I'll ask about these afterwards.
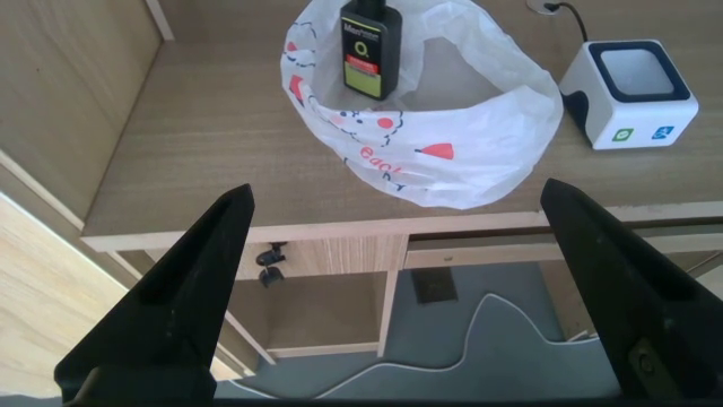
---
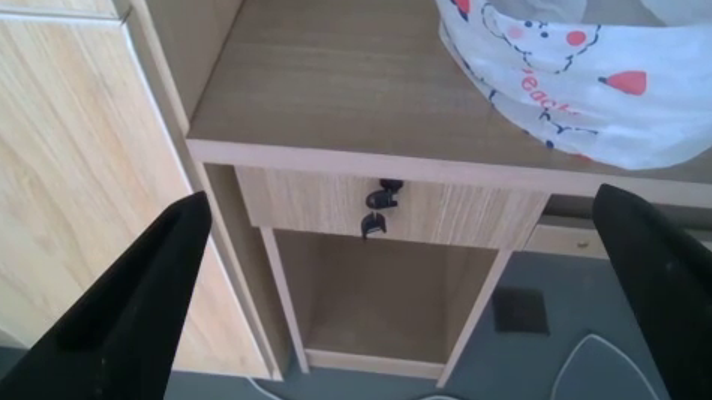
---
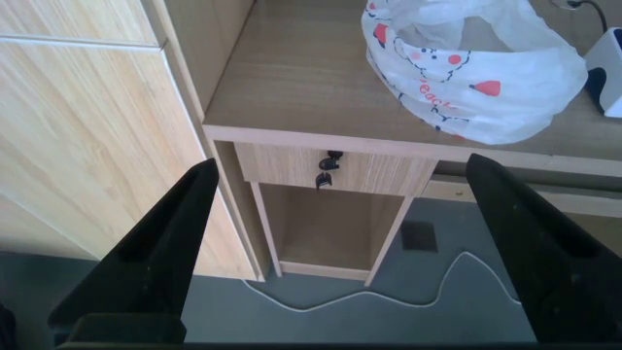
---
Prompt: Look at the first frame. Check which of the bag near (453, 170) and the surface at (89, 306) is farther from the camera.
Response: Comparing the surface at (89, 306) and the bag near (453, 170), the more distant object is the surface at (89, 306).

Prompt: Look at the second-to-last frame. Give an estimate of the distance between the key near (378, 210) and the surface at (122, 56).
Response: The distance separating the key near (378, 210) and the surface at (122, 56) is roughly 256 mm.

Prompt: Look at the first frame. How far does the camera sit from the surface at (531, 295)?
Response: The surface at (531, 295) sits 1081 mm from the camera.

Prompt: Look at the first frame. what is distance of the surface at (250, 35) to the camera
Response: The z-distance from the camera to the surface at (250, 35) is 537 mm.

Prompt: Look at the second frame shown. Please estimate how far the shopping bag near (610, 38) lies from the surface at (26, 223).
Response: The surface at (26, 223) lies at a distance from the shopping bag near (610, 38) of about 582 mm.

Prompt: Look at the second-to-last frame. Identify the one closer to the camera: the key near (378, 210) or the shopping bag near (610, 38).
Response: Of the two, the key near (378, 210) and the shopping bag near (610, 38), the one nearest the camera is the shopping bag.

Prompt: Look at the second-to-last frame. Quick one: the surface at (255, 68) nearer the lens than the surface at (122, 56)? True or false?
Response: false

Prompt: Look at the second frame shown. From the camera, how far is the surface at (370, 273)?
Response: The camera is separated from the surface at (370, 273) by 993 mm.

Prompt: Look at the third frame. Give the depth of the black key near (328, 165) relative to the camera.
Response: Seen from the camera, the black key near (328, 165) lies at a depth of 449 mm.

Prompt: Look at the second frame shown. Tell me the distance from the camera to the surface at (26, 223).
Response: The surface at (26, 223) is at a depth of 541 mm.

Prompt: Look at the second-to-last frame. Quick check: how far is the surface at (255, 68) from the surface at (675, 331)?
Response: The surface at (675, 331) lies at a distance from the surface at (255, 68) of about 438 mm.

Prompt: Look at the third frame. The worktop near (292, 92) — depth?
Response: The worktop near (292, 92) lies at roughly 450 mm from the camera.

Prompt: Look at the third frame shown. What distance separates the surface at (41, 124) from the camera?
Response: The z-distance from the camera to the surface at (41, 124) is 434 mm.

